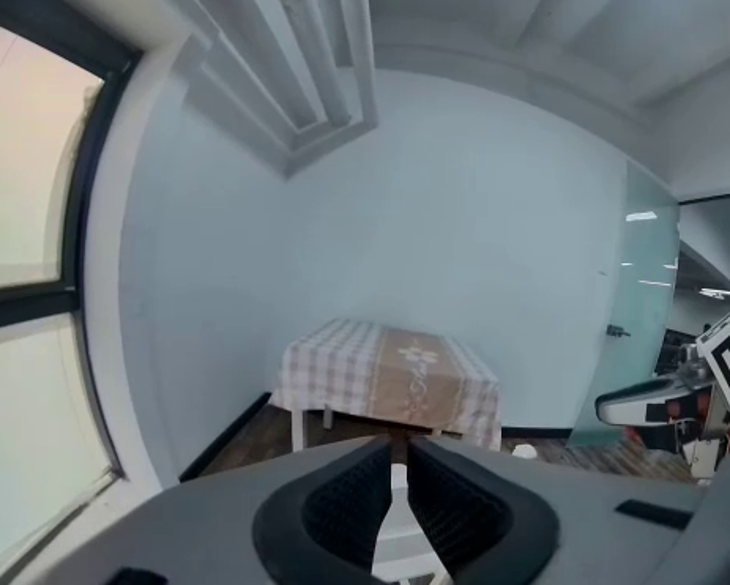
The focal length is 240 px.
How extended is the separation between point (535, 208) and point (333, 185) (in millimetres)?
1307

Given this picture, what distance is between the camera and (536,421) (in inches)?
52.58

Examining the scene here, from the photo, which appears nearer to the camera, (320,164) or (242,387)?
(242,387)

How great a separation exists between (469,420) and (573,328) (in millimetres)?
1233

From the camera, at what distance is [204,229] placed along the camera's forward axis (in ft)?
2.995

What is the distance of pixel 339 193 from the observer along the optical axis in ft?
4.780

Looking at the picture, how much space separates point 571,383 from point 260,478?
6.824ft

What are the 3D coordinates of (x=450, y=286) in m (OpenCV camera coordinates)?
(0.519, -0.045, 1.397)

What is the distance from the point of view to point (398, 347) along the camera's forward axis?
100.2cm

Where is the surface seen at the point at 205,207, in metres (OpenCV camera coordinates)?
(-0.655, -0.354, 0.895)

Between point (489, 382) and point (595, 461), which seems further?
point (595, 461)

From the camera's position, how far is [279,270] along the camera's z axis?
1533 millimetres

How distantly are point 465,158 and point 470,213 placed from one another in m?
0.368

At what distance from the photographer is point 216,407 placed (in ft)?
3.530

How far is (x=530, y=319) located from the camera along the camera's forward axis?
133.1 centimetres

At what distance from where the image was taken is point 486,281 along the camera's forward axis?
1365 millimetres

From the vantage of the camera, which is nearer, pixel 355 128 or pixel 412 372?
pixel 412 372
